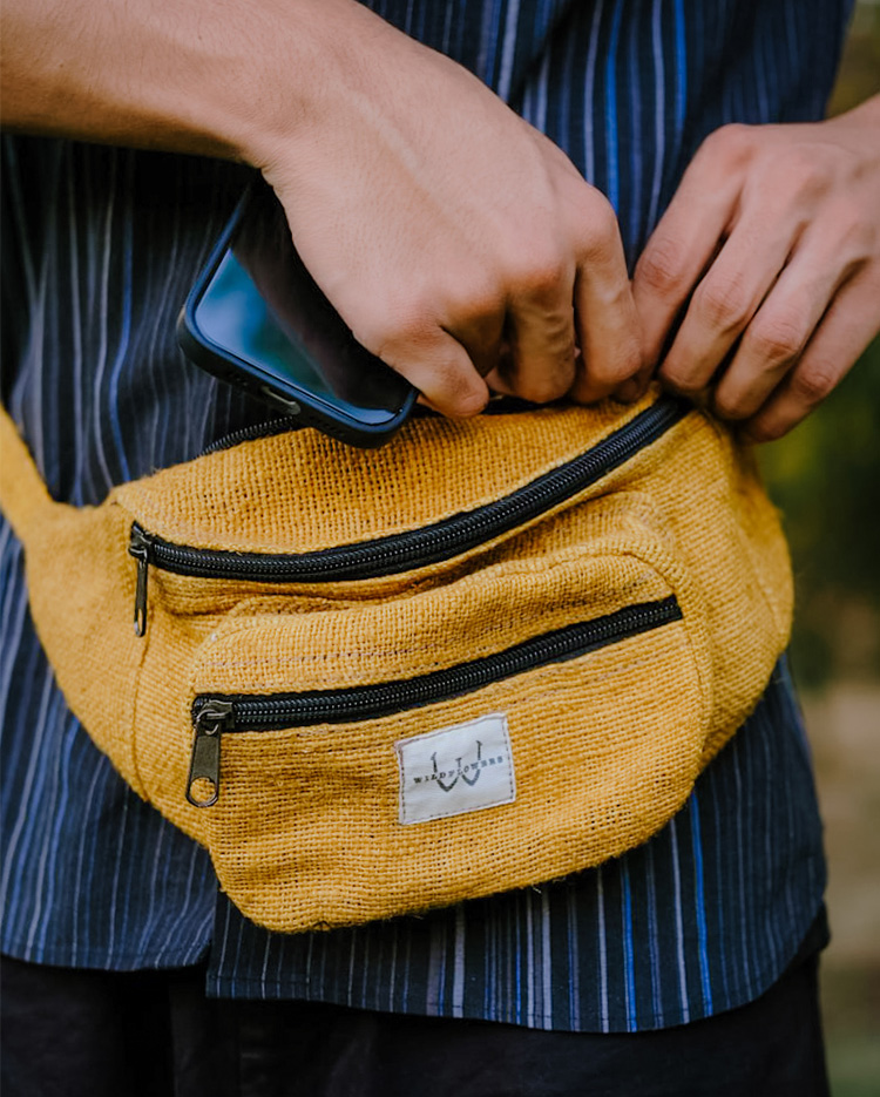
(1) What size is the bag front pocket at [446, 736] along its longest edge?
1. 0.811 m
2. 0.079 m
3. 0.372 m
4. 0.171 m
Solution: 4.
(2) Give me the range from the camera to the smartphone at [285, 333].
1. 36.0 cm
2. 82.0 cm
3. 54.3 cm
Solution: 3.
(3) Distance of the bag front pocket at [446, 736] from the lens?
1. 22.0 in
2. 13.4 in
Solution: 1.
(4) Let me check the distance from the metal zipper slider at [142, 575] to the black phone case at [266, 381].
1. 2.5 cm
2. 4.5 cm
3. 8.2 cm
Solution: 3.
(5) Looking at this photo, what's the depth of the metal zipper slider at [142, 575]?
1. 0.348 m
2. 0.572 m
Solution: 2.
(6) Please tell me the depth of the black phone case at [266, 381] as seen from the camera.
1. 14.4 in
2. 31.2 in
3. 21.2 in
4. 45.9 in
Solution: 3.
